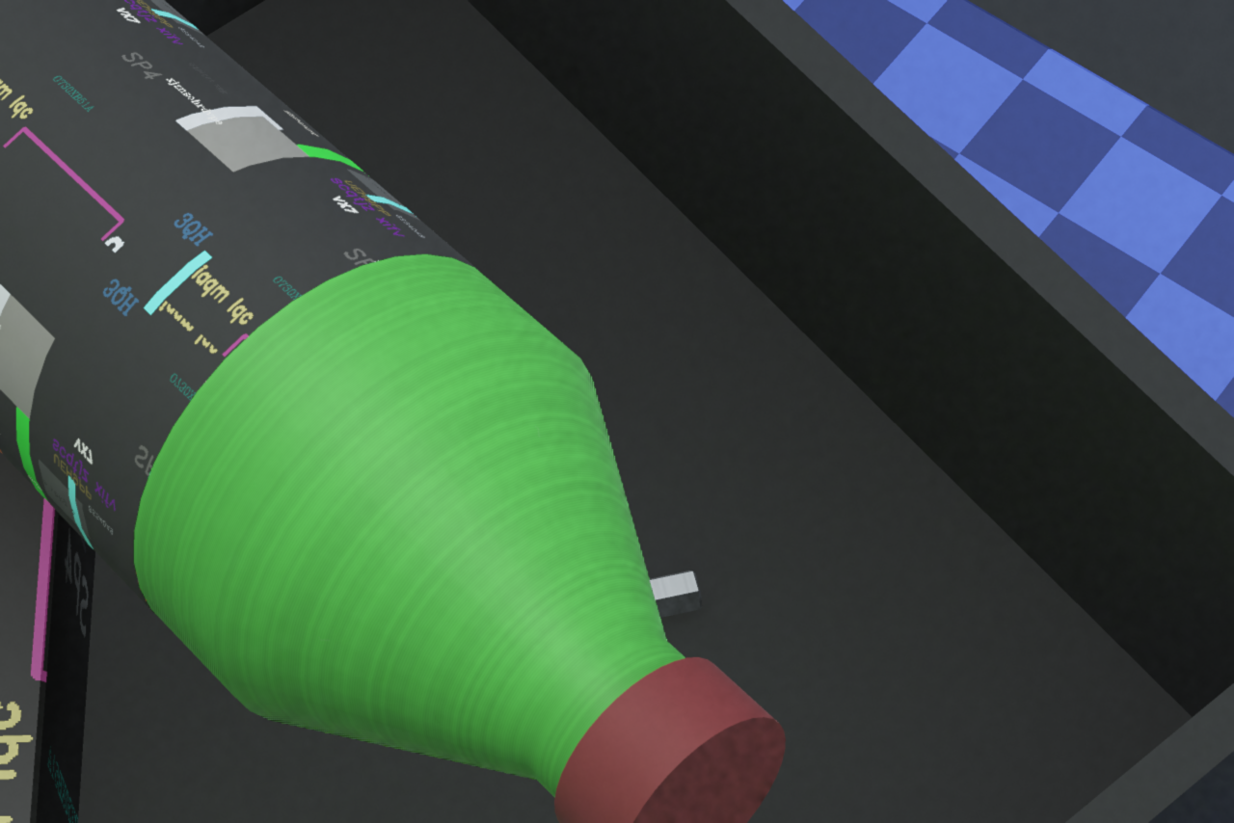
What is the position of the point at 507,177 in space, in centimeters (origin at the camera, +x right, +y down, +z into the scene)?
(-2.1, -4.6, 55.4)

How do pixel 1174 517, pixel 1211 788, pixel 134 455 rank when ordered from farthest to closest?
pixel 1174 517
pixel 1211 788
pixel 134 455

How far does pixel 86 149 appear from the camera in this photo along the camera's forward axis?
41.4 centimetres

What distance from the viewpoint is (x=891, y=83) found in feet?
1.873

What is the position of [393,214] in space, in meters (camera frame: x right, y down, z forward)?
(-0.033, -0.029, 0.416)

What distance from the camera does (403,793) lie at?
0.488 metres

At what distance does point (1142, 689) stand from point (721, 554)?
7.8 centimetres

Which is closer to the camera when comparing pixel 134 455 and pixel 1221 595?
pixel 134 455

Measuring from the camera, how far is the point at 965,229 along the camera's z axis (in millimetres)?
464

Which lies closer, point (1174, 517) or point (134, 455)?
point (134, 455)

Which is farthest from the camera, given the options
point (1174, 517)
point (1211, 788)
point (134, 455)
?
point (1174, 517)

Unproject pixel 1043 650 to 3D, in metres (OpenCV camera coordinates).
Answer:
(0.076, 0.042, 0.504)

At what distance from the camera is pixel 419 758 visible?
1.611 feet

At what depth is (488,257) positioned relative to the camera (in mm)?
544

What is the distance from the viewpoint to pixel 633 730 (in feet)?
1.213

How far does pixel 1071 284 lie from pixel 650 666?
0.118m

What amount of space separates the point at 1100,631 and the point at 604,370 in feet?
0.339

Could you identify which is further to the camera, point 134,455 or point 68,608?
point 68,608

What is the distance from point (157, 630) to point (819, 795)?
0.394ft

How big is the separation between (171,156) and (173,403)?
0.041 m

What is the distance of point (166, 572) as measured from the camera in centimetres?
39.6

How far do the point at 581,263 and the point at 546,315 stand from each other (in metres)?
0.014

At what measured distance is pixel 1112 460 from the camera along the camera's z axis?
1.536ft
